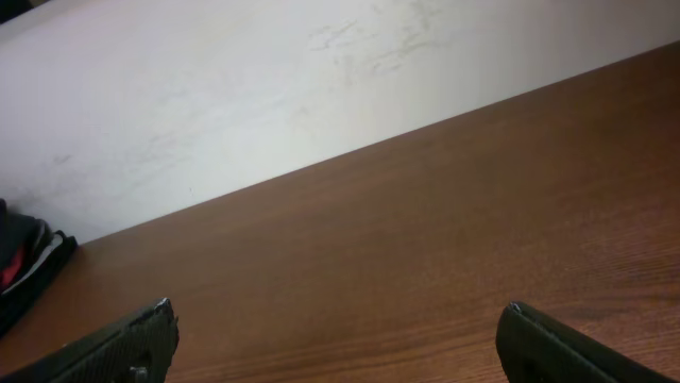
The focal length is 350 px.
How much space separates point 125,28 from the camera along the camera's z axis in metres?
0.52

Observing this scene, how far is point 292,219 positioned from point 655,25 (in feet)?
2.06

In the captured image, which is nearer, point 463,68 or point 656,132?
point 656,132

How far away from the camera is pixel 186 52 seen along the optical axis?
0.54 meters

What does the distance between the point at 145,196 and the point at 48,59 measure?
0.878ft

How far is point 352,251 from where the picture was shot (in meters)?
0.39

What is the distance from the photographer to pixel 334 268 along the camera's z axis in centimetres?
37.5

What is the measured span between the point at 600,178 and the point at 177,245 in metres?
0.58

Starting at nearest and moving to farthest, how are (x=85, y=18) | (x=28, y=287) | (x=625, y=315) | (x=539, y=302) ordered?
1. (x=625, y=315)
2. (x=539, y=302)
3. (x=85, y=18)
4. (x=28, y=287)

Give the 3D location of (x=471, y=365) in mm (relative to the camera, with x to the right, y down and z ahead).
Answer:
(94, 122, 239)

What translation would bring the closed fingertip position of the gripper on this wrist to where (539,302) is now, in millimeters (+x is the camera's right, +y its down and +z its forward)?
(154, 50, 165)

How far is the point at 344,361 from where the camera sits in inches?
10.88

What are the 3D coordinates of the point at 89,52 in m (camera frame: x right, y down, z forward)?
(-0.392, -0.218, 0.541)

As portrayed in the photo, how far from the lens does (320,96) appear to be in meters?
0.58

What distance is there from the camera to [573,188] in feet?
1.14

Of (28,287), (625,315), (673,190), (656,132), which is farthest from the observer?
(28,287)

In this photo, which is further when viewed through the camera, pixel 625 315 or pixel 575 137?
pixel 575 137

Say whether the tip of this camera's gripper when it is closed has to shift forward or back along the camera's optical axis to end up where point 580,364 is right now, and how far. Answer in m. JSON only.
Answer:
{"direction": "back", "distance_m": 0.030}

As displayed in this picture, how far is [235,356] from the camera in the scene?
322mm

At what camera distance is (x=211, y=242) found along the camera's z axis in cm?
52.5

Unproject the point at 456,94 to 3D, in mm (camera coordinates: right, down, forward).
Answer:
(200, -161, 576)

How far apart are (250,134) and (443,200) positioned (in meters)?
0.36

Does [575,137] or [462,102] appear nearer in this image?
[575,137]

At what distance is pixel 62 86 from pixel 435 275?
0.65 metres

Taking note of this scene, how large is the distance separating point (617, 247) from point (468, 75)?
0.37 m

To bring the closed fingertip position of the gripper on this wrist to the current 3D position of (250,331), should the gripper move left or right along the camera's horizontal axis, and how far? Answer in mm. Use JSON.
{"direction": "left", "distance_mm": 86}

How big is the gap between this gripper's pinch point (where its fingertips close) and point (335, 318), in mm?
237
